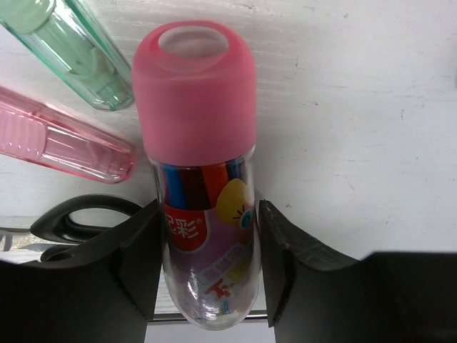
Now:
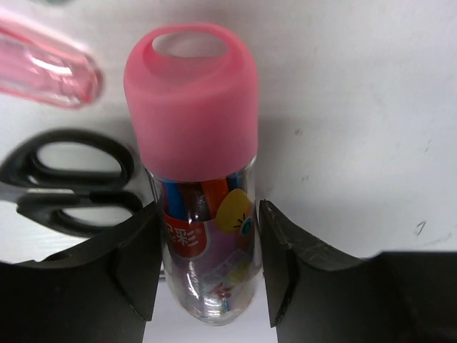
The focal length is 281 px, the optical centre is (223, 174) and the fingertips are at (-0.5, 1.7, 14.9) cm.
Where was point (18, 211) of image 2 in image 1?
[42, 258]
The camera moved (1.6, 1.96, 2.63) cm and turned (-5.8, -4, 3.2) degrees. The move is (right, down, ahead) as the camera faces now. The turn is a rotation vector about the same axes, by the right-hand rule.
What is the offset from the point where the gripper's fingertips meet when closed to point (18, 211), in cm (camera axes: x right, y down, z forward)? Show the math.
Same point in image 1: (42, 258)
Lens distortion: small
Corrected for the turn = (42, 258) rotated by (5.8, 4, -3.2) degrees = (77, 234)
Parallax in x = 77 - 18 = 59 px
Pixels from centre = 77 - 223 = -146 px
Depth = (focal length × move right - pixels from centre × move ahead) / parallax = (281 × 1.6 - (-146) × 2.63) / 59 = (449.6 - (-383.98)) / 59 = 833.58 / 59 = 14.1 cm
Right of the camera = (x - centre x) × depth / focal length = (18 - 223) × 14.1 / 281 = -10.3 cm
Down from the camera = (y - centre y) × depth / focal length = (211 - 174) × 14.1 / 281 = 1.9 cm
Offset = (right, down, depth) - fingertips = (-10.3, 1.9, 14.1) - (-0.5, 1.7, 14.9) = (-9.8, 0.2, -0.8) cm
Between the fingers? no
